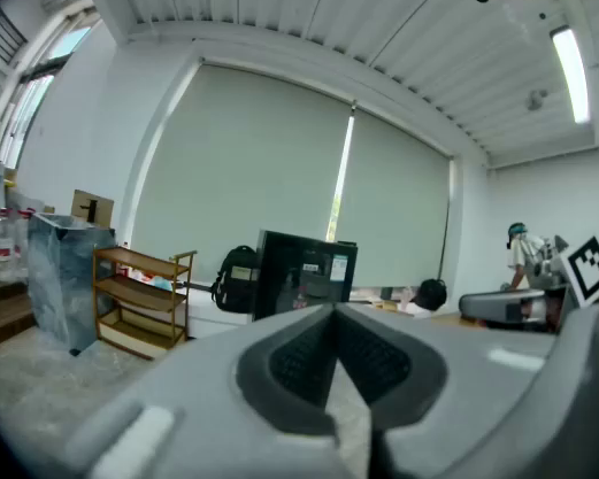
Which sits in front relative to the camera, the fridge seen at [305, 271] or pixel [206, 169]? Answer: The fridge seen at [305, 271]
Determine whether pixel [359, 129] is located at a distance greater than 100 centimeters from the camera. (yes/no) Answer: Yes
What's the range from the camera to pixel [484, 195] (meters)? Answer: 2.149 meters
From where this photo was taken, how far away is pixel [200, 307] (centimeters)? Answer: 141.3 centimeters
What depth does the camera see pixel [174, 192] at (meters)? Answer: 1.410 meters
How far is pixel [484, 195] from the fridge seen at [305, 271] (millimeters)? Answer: 3870 millimeters
